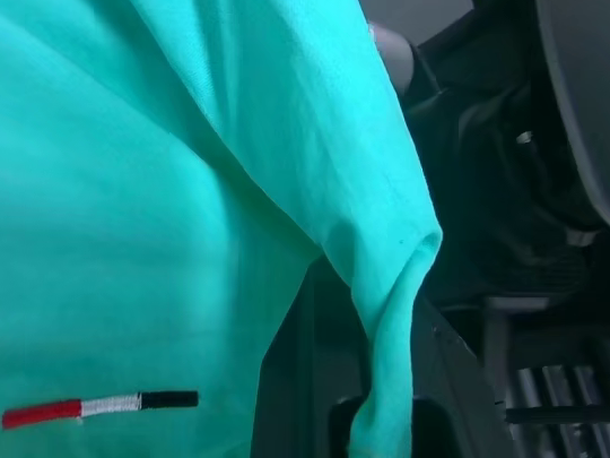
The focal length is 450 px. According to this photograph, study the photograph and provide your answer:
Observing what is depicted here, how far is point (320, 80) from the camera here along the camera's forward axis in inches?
2.95

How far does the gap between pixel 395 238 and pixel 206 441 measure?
0.190ft

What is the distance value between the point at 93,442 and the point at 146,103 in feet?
0.230

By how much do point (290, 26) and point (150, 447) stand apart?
84 millimetres

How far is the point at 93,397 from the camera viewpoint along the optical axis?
0.089 meters

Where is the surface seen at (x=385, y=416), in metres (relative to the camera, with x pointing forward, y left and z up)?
(0.060, -0.011, -0.026)

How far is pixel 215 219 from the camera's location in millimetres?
97

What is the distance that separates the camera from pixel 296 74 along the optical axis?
0.252 ft

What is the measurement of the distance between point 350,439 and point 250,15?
0.075 metres

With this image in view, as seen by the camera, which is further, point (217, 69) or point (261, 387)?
point (217, 69)

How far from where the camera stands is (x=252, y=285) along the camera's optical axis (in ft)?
0.322

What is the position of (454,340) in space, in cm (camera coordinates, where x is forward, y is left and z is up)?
(6.6, -2.2, -1.7)

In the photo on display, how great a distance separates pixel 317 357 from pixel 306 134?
3.7 cm

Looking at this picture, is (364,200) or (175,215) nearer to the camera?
(364,200)

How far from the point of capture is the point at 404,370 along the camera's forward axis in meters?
0.062

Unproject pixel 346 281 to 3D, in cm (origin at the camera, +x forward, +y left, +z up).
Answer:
(7.1, -0.7, -0.8)

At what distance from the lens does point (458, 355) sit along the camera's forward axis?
0.065 m

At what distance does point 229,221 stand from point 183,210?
0.010m

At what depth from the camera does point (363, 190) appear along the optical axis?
0.227 feet

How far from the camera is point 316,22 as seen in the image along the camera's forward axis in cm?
7.7
